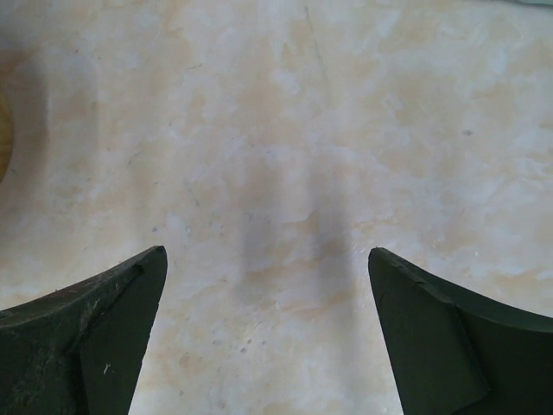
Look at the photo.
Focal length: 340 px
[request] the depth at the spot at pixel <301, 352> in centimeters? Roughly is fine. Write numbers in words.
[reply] Twenty-three centimetres.
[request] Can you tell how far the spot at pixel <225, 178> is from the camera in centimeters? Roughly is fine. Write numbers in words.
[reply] Twenty-five centimetres.
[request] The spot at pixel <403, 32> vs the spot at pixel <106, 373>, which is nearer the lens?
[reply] The spot at pixel <106, 373>.
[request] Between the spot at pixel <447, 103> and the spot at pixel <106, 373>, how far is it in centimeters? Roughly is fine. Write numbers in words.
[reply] Twenty-six centimetres.
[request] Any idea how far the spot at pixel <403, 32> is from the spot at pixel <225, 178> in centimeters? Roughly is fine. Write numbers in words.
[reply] Seventeen centimetres.
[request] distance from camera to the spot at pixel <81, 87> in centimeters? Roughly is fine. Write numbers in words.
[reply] Twenty-eight centimetres.
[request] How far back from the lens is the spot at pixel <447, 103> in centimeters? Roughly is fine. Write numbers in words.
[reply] Twenty-four centimetres.
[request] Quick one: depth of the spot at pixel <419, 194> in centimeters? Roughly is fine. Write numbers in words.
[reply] Twenty-four centimetres.
